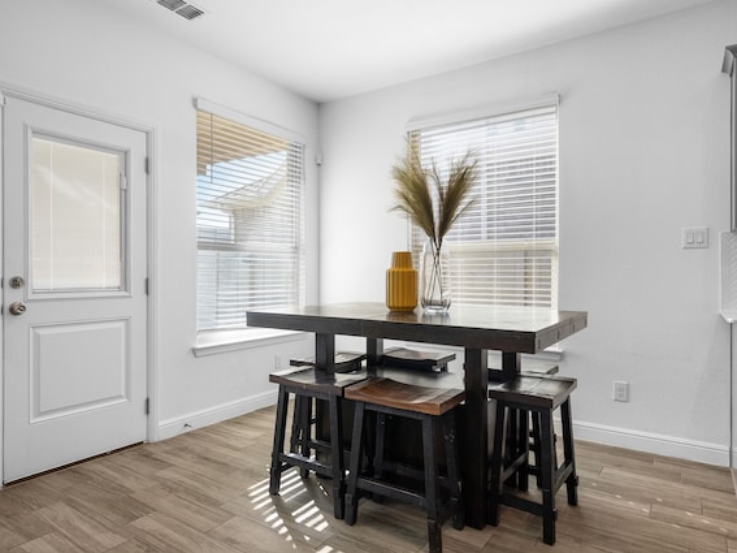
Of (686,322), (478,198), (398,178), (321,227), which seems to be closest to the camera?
(398,178)

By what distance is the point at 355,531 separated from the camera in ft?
6.91

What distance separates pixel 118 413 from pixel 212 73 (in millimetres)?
2418

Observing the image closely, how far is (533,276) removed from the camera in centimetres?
352

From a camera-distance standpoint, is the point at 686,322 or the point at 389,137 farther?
the point at 389,137

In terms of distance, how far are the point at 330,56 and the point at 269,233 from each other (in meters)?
1.47

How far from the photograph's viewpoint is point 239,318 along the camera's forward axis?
3.87 m

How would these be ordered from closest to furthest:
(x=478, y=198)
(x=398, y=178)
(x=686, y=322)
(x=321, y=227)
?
(x=398, y=178) → (x=686, y=322) → (x=478, y=198) → (x=321, y=227)

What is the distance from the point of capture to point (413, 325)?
194 cm

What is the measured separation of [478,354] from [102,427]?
231cm

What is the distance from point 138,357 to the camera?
312 centimetres

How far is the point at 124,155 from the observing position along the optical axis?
3046 mm

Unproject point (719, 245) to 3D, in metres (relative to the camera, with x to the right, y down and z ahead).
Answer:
(2.03, -0.18, 2.88)

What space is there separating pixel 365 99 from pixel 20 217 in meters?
2.82

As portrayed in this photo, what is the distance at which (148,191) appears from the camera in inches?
125

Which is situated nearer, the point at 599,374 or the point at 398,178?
the point at 398,178

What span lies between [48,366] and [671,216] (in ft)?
12.2

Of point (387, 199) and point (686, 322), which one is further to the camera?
point (387, 199)

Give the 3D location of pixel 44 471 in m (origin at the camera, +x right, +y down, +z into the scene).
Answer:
(-1.76, 1.06, 2.66)

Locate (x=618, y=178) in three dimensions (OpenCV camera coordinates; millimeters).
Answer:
(1599, -626, 3182)

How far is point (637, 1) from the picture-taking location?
114 inches

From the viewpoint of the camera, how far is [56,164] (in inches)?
107

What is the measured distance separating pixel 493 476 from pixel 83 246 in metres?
2.54
